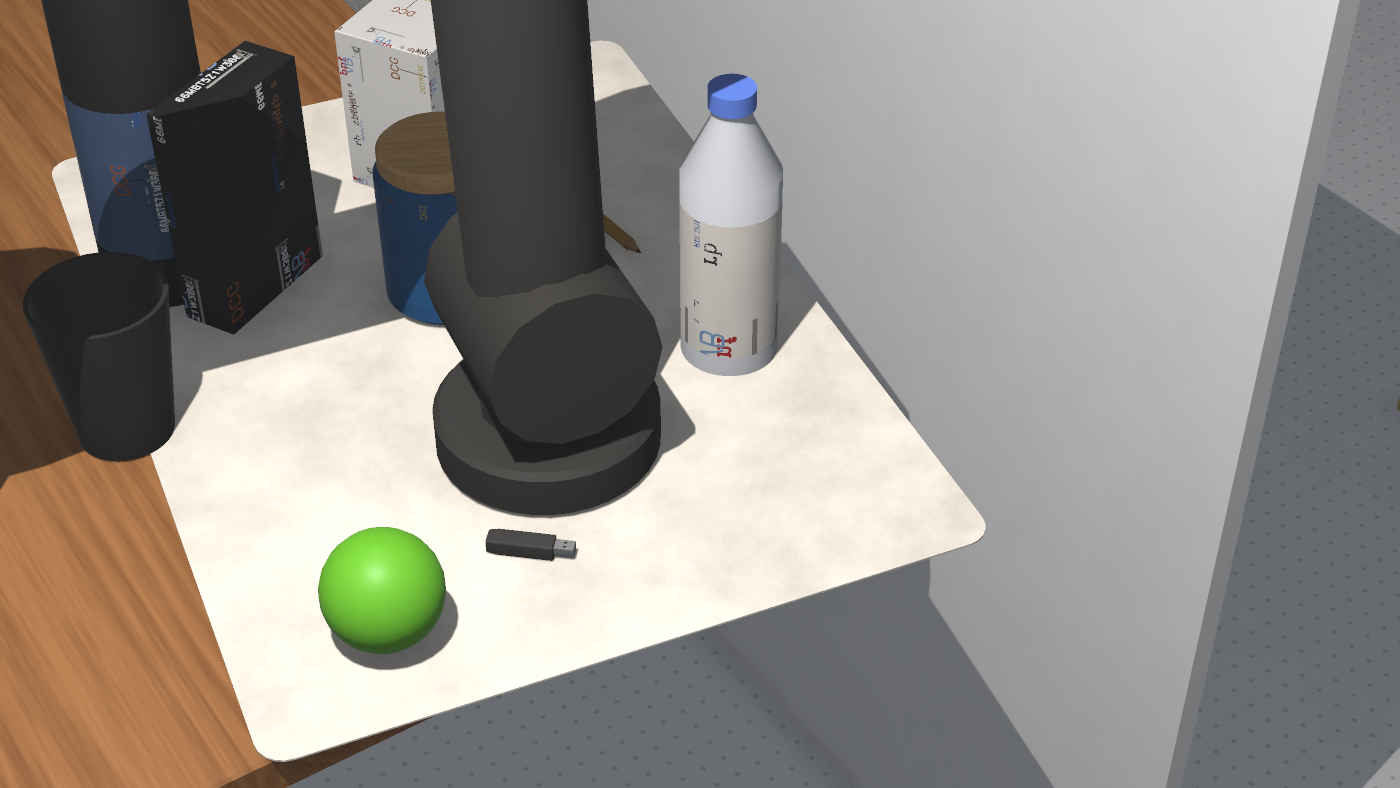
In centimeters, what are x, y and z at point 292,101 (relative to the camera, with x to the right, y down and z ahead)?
(-26.6, -19.1, 140.2)

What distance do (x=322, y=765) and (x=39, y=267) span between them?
491 mm

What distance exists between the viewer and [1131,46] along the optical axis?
1.49 m

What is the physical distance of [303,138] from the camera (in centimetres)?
142.6

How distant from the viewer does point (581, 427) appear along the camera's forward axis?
126.9cm

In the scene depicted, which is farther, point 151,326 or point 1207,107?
point 1207,107

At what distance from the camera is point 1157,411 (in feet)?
5.32

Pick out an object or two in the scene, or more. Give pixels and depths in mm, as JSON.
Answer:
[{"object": "bottle", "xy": [730, 236], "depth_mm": 1322}, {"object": "box", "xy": [237, 185], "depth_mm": 1377}]

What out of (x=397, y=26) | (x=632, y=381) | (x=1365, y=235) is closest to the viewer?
(x=632, y=381)

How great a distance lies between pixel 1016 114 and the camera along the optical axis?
1.63 m

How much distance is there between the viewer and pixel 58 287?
4.303ft

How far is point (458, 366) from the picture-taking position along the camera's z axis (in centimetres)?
134.8

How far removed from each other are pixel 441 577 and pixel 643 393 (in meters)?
0.17

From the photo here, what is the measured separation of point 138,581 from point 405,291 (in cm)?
27.6

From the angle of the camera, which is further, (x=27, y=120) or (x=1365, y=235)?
(x=1365, y=235)

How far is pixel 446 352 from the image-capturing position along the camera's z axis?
4.639 feet

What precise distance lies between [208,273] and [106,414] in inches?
5.53

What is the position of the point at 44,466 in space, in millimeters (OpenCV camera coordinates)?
(-407, 45, 1331)
